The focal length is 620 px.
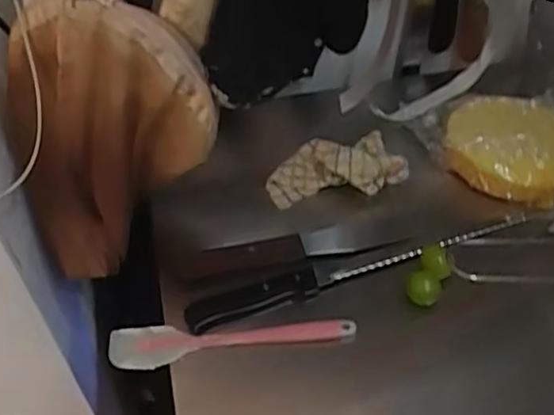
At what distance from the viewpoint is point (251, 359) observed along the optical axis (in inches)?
21.26

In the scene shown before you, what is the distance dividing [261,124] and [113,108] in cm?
34.8

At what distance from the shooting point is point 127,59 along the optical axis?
479 mm

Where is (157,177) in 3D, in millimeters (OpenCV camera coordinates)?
(-111, -28, 575)

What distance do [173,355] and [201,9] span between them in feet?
0.940

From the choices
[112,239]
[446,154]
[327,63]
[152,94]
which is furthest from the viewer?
[327,63]

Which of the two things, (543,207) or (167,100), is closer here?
(167,100)

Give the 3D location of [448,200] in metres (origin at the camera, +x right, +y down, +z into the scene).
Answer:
(0.185, -0.007, 0.674)

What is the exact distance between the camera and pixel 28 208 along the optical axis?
1.991ft

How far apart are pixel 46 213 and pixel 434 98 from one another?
1.541 ft

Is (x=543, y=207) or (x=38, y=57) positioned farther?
(x=543, y=207)

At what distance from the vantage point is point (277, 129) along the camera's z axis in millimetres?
878

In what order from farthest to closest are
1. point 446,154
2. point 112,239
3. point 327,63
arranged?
point 327,63 → point 446,154 → point 112,239

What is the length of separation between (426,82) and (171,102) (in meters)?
0.414

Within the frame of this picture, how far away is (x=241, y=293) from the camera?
0.569 metres

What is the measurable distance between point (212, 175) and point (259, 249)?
0.374 metres

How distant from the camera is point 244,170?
0.989 m

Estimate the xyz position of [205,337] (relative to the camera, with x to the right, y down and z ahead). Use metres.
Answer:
(-0.062, 0.113, 0.536)

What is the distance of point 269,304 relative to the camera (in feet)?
1.856

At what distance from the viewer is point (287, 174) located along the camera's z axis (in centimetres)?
67.6

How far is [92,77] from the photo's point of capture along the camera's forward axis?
498 mm

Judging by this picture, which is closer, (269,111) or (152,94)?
(152,94)

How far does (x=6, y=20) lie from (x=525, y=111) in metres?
0.548
